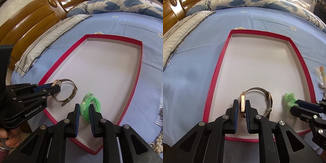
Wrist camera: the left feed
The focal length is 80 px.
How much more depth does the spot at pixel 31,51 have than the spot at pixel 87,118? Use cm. Looks like 26.5 cm.
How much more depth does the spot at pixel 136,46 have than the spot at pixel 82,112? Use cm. Looks like 5.0 cm.
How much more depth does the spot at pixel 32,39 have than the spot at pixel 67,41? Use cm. Looks like 25.0 cm.
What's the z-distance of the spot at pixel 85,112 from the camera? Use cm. 12.1 cm, roughly.
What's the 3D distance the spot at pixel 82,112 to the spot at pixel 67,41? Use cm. It's about 35.8 cm.
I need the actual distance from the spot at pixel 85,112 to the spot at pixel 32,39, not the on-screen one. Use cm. Roughly 87.2 cm.
